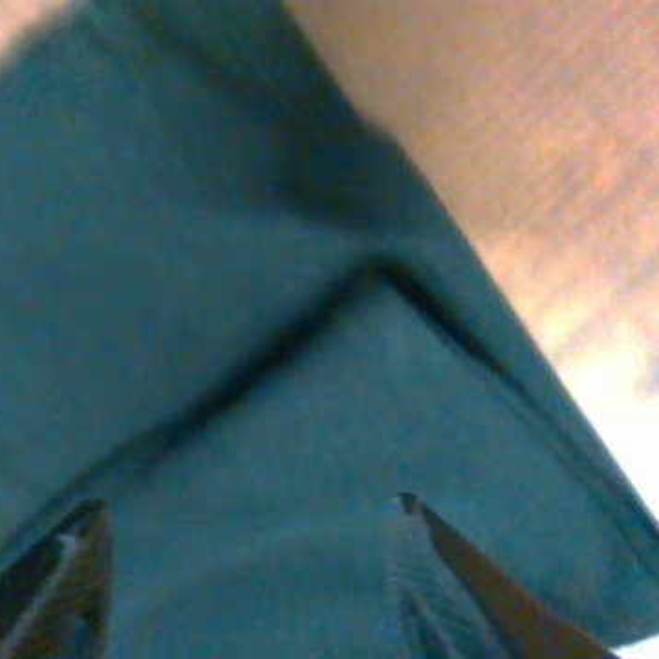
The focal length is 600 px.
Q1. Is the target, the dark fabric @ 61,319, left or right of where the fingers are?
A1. left

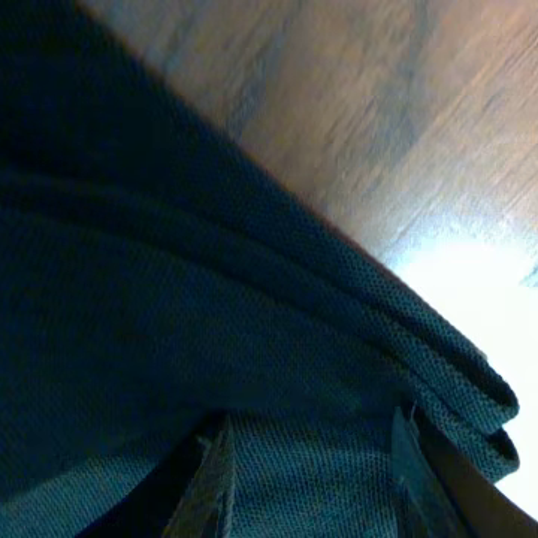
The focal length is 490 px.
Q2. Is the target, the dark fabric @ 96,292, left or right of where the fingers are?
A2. left

